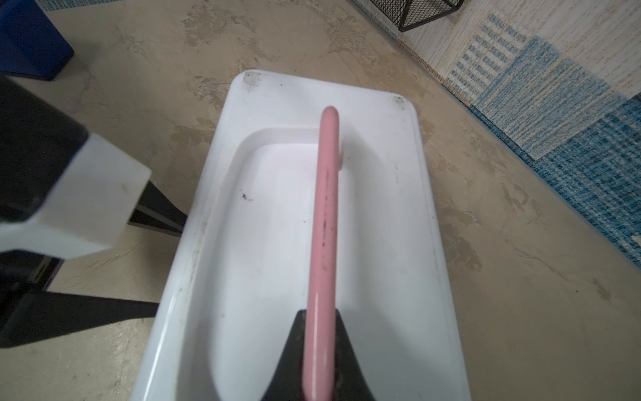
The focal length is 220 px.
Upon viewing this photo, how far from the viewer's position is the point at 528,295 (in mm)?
251

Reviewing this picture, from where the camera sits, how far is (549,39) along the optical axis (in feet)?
0.98

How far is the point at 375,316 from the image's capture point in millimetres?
103

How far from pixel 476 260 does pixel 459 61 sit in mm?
326

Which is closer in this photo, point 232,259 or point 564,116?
point 232,259

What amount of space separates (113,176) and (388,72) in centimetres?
42.4

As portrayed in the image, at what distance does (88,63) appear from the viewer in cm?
31.7

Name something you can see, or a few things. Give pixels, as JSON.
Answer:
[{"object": "pink handle", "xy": [324, 216]}]

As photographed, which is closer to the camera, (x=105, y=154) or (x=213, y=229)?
(x=105, y=154)

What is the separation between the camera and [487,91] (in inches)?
14.86

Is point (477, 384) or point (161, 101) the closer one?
point (477, 384)

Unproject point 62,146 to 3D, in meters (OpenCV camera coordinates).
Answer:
(-0.069, -0.013, 0.061)

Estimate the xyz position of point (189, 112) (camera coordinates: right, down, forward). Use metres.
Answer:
(-0.171, -0.106, 0.302)

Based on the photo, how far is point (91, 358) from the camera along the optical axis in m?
0.18

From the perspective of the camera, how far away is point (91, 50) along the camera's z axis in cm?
32.9

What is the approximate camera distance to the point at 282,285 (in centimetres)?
11.0

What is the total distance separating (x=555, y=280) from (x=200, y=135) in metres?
0.46

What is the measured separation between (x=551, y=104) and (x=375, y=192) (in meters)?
0.38
